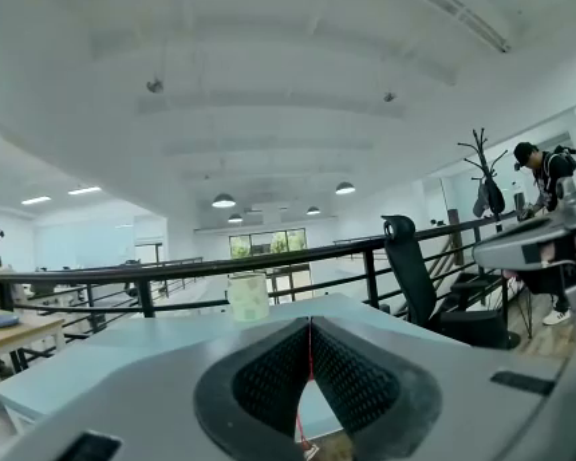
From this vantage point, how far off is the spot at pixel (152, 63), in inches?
80.5 in
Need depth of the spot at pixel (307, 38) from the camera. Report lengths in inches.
80.5 in
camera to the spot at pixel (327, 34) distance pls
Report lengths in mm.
1992 mm
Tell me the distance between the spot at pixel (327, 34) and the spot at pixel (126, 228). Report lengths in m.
6.099 m
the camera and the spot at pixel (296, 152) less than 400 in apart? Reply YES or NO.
YES
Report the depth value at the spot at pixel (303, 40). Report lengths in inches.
82.0 in
